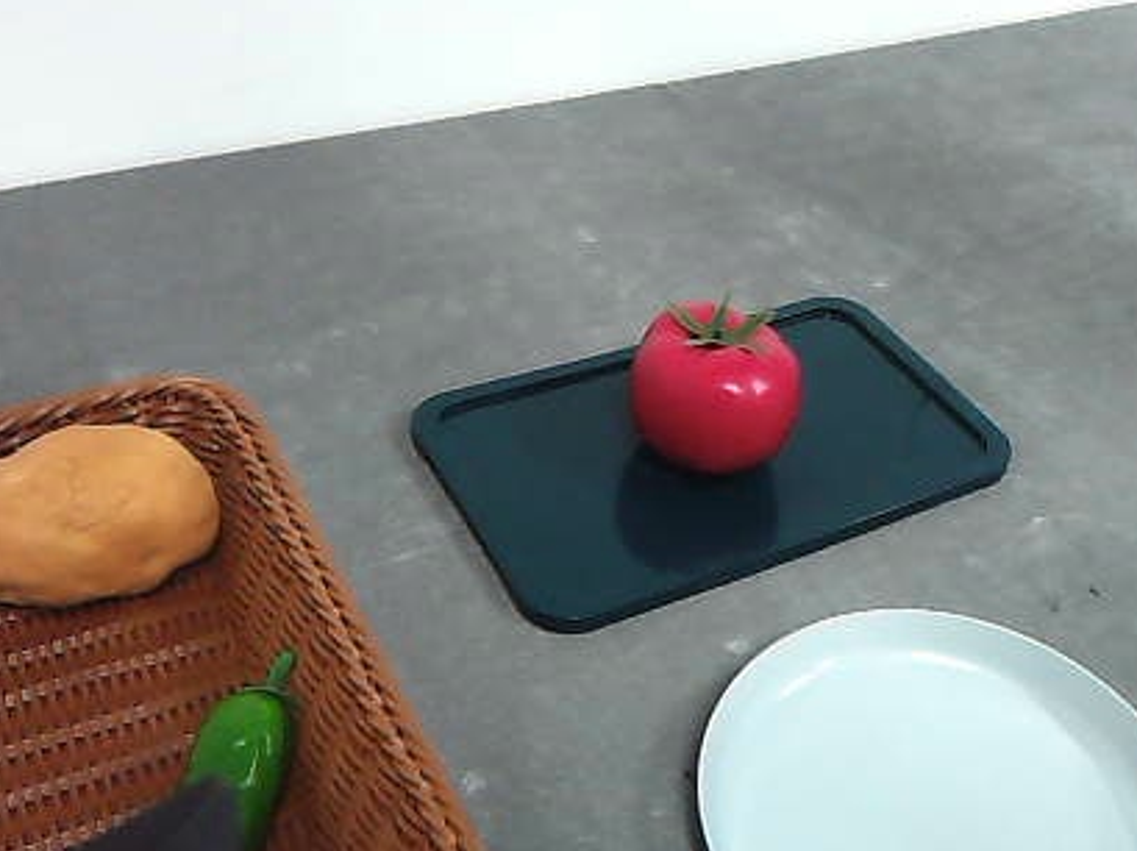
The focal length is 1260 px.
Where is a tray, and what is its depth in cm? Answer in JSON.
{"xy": [554, 499], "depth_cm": 57.6}
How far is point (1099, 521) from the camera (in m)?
0.611
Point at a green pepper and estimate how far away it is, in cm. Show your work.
Pixel: (248, 735)
Edges: (196, 739), (289, 765)
Size in pixels = √((289 - 196)² + (765 - 739)²) = 97 px
Real size ≈ 3.1 cm
Distance = focal length · real size / size in pixels = 1260 · 3.1 / 97 = 40.3 cm
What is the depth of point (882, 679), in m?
0.516
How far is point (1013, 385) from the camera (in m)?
0.687
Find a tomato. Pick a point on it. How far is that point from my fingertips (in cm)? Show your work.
Where the fingertips would meet: at (720, 805), depth ≈ 12.3 cm
Tomato: at (715, 385), depth ≈ 55.5 cm
Forward = object depth - fingertip depth = 55.5 - 12.3 = 43.2 cm
Right of the fingertips ≈ 0.2 cm
Down from the fingertips ≈ -8.1 cm
Total distance = √(forward² + right² + down²) = √(43.2² + 0.2² + (-8.1)²) = 44.0 cm
